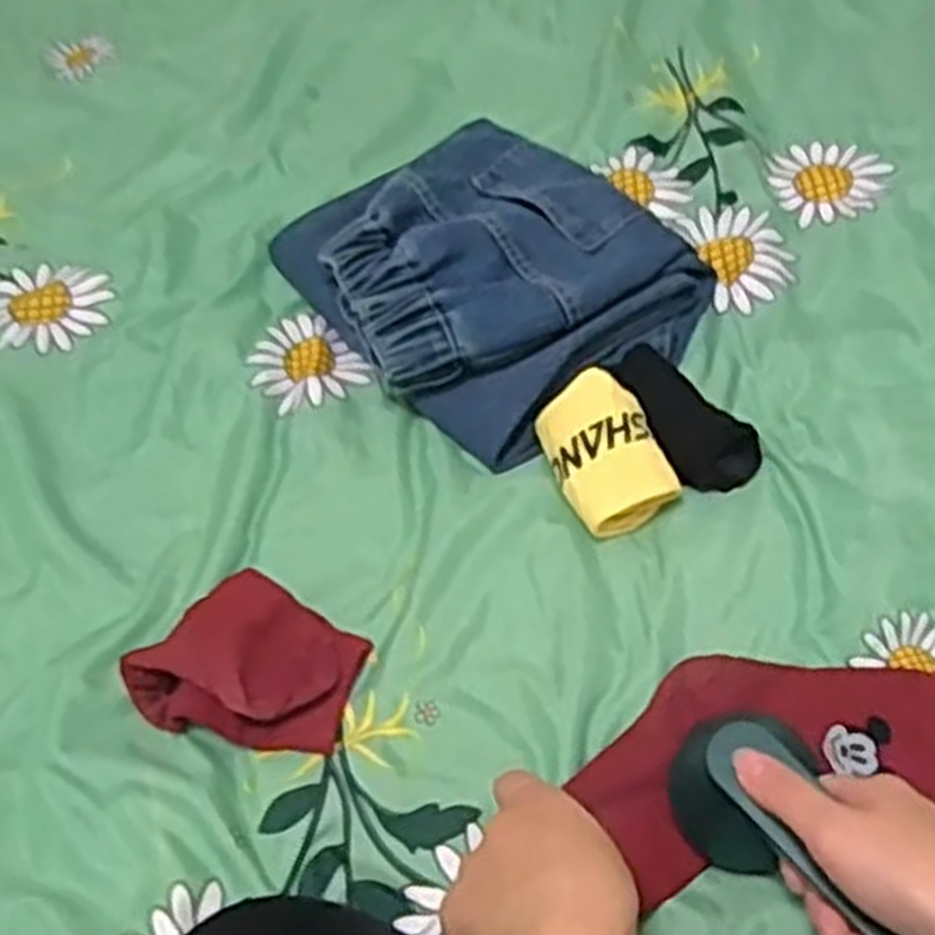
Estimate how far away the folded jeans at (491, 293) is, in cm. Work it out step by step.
Opposite edges: (306, 212), (535, 455)
Physical size ≈ 22.8 cm
Size in pixels = √((535 − 306)² + (455 − 212)²) = 334 px
Focal length ≈ 1100 px
Distance from the camera = focal length × physical size / size in pixels = 1100 × 22.8 / 334 = 75.1 cm
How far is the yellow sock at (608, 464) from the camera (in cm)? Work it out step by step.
Opposite edges: (570, 382), (644, 525)
Physical size ≈ 9.7 cm
Size in pixels = √((644 − 570)² + (525 − 382)²) = 161 px
Distance from the camera = focal length × physical size / size in pixels = 1100 × 9.7 / 161 = 66.3 cm
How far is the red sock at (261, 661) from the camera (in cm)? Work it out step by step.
Opposite edges: (123, 656), (341, 736)
Physical size ≈ 12.4 cm
Size in pixels = √((341 − 123)² + (736 − 656)²) = 232 px
Distance from the camera = focal length × physical size / size in pixels = 1100 × 12.4 / 232 = 58.8 cm
